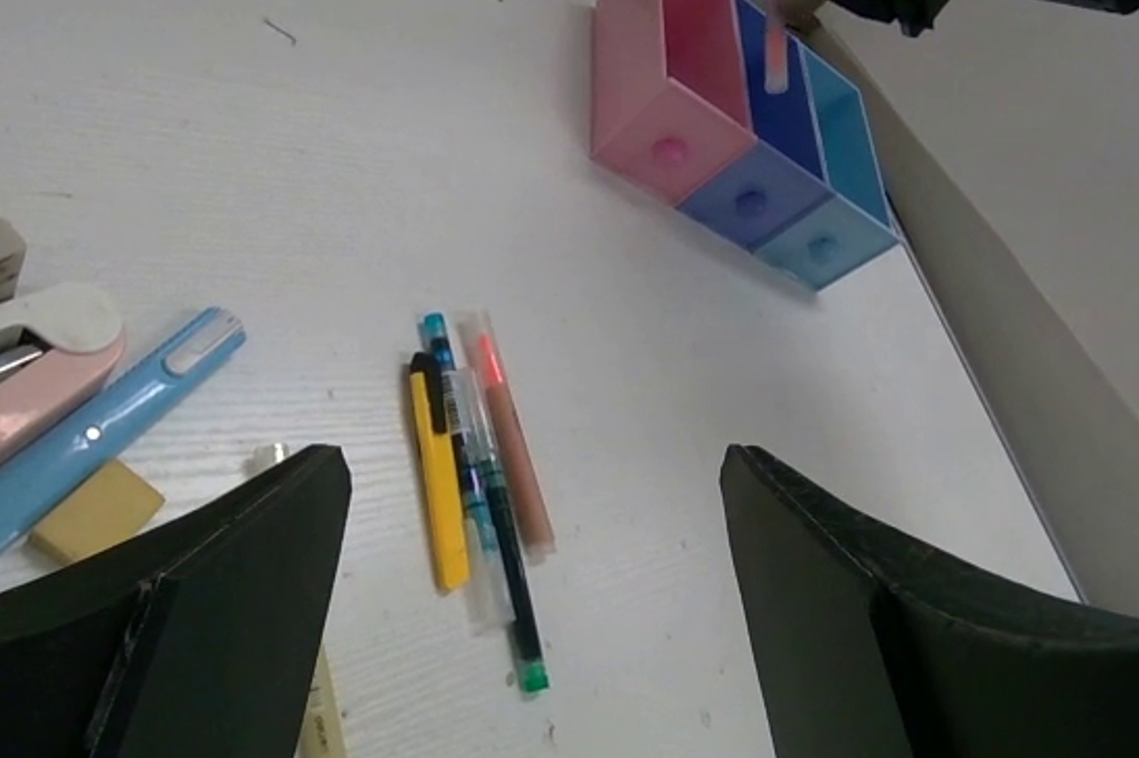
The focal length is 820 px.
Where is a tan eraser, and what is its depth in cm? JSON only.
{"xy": [111, 504], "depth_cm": 25.6}
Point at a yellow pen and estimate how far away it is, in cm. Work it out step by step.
Location: (425, 375)
Edges: (422, 352), (456, 587)
Span in the image = √((456 − 422)² + (587 − 352)²) = 237 px
True span ≈ 10.2 cm
Depth = focal length × true span ÷ span in the image = 820 × 10.2 ÷ 237 = 35.3 cm
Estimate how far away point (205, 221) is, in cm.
33.2
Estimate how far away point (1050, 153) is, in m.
0.727
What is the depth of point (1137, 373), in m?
0.695
